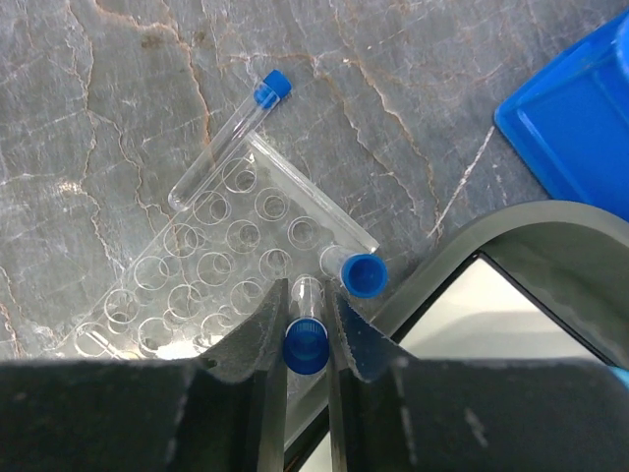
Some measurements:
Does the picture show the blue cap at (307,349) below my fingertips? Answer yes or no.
Yes
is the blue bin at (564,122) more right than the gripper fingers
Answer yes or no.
Yes
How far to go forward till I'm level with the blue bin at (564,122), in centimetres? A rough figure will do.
6
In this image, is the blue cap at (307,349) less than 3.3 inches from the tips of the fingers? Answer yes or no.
Yes
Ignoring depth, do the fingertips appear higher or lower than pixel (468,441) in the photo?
Higher
